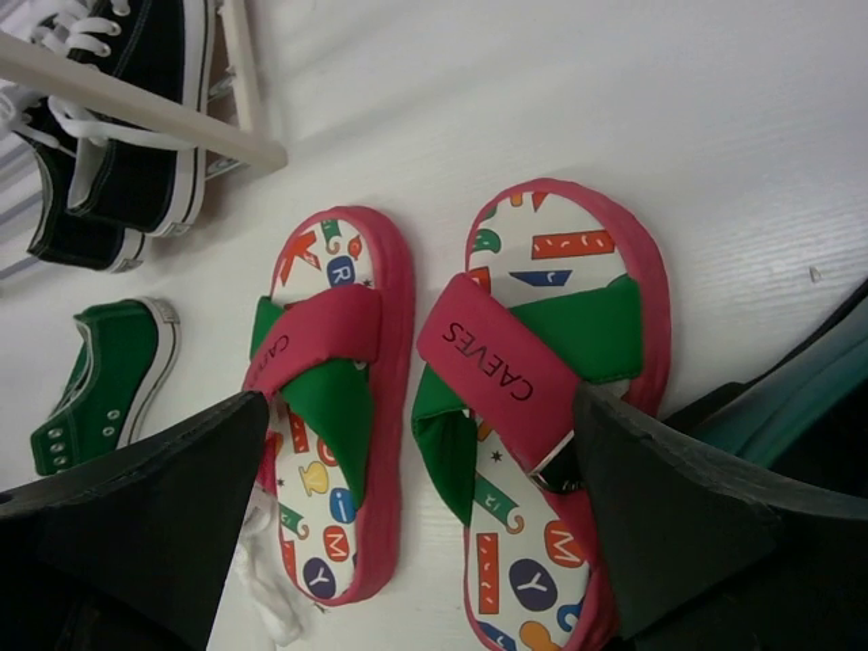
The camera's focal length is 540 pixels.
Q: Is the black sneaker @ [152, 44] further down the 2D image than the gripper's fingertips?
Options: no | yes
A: no
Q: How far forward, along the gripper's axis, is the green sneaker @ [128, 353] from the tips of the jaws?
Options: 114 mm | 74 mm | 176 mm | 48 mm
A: 176 mm
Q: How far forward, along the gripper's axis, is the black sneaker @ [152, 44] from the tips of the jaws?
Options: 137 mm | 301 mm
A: 301 mm
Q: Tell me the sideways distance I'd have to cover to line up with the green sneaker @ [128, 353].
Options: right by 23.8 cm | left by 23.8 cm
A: left by 23.8 cm
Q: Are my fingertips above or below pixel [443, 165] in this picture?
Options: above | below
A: below
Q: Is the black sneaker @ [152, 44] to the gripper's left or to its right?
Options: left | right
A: left
